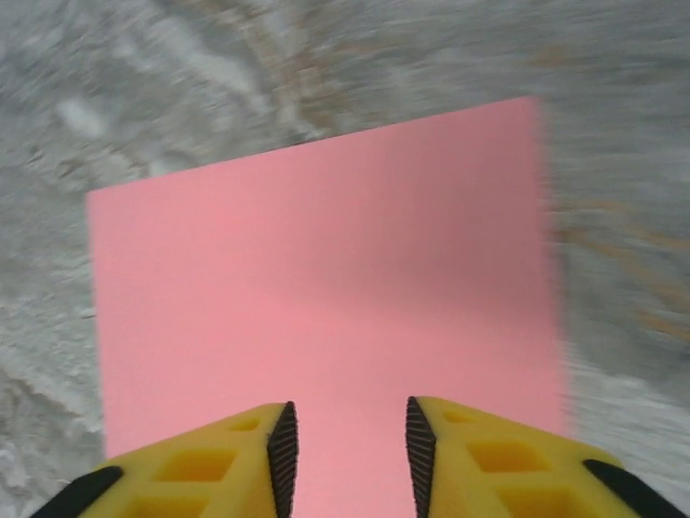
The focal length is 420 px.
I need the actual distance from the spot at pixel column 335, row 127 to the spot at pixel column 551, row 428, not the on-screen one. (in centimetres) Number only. 11.9
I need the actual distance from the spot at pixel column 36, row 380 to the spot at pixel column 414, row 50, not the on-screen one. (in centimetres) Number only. 22.9
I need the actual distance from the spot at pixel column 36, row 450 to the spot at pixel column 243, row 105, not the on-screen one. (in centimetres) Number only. 19.6
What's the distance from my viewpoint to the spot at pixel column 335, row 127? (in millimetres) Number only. 149
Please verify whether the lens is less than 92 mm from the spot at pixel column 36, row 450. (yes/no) No
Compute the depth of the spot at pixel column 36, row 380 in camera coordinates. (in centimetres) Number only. 20.6
